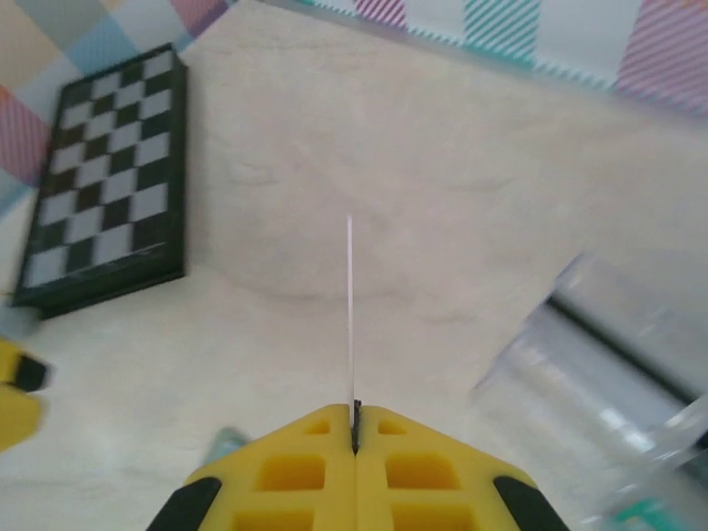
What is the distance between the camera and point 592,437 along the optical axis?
11.50 inches

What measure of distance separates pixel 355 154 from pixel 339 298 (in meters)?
0.168

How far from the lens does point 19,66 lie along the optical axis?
56.9 centimetres

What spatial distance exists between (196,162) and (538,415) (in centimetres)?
45.6

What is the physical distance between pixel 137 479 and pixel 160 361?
0.102m

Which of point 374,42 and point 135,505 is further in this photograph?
point 374,42

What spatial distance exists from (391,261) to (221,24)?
0.509m

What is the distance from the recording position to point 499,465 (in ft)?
0.215

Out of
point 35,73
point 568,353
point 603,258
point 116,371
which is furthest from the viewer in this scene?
point 35,73

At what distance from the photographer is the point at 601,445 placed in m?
0.289

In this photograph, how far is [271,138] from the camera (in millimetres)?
514

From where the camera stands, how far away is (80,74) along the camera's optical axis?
624 mm

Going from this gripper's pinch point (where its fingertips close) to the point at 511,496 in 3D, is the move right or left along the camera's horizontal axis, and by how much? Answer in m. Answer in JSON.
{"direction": "right", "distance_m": 0.020}

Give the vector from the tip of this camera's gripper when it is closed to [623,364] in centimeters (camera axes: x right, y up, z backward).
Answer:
(15.0, -1.9, -14.6)

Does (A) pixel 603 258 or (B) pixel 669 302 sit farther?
(A) pixel 603 258

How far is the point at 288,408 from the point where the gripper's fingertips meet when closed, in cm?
28.2

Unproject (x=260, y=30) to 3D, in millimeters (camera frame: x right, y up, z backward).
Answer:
(-128, 344, -627)

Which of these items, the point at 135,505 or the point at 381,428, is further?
the point at 135,505

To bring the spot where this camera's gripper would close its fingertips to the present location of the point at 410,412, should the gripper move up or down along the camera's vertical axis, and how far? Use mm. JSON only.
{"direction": "down", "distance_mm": 76}

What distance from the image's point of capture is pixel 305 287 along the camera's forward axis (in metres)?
0.407

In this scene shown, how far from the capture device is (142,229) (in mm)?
443

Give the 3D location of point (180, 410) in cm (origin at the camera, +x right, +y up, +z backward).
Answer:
(-14.9, -12.7, -38.3)

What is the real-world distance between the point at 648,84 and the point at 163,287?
516mm

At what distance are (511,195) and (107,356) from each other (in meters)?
0.420

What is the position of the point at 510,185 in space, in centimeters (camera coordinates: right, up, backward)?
(14.9, 7.5, -40.0)

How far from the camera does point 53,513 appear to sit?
36.9 centimetres

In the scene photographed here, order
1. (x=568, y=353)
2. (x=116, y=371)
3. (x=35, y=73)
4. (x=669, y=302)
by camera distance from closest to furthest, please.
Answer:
(x=568, y=353) < (x=669, y=302) < (x=116, y=371) < (x=35, y=73)
